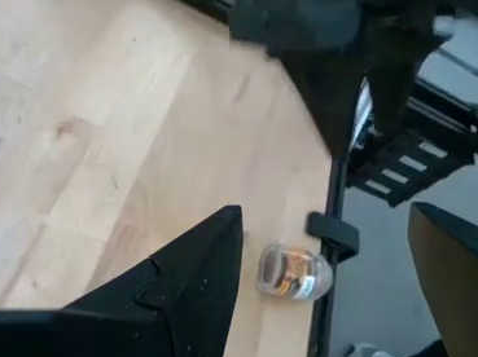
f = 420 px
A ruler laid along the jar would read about 6.7 cm.
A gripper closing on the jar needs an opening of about 4.4 cm.
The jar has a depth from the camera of 35.0 cm.
